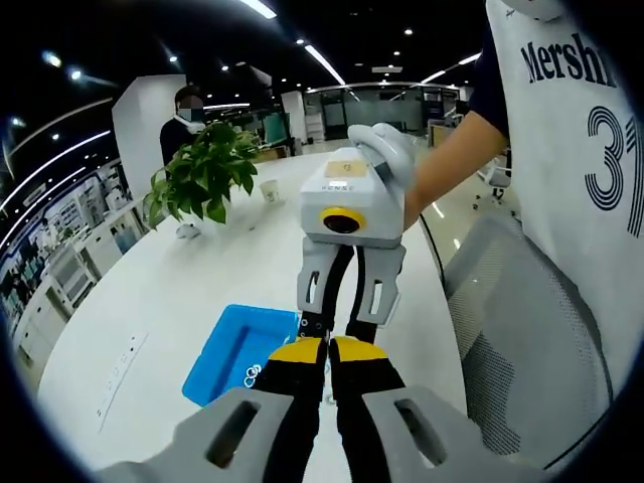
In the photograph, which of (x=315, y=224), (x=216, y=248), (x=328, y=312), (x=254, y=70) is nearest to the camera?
(x=315, y=224)

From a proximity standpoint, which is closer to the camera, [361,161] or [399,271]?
[361,161]

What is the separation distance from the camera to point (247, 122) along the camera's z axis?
487.1 cm

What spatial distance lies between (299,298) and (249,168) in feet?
1.63

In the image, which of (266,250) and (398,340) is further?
(266,250)

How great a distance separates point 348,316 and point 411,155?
0.27 metres

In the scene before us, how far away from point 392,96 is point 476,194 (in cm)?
447.8

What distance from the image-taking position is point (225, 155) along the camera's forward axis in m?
0.49

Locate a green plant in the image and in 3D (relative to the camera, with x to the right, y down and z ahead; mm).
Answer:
(202, 176), at (-305, -165, 441)

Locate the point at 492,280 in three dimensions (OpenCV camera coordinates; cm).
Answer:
(24.9, 5.5, 24.6)

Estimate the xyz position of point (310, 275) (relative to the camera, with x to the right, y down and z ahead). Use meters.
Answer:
(-0.014, 0.026, 0.175)

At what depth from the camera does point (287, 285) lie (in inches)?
15.89

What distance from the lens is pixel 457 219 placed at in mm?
1950

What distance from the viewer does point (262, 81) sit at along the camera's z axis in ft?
4.40

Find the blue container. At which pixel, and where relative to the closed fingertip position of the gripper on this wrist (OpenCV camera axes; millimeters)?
(236, 347), offset (-145, 105, 170)

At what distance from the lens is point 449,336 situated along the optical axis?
0.835ft

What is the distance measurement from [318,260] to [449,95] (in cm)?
701.9

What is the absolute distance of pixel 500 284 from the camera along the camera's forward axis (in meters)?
0.23

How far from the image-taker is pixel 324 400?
0.21 m
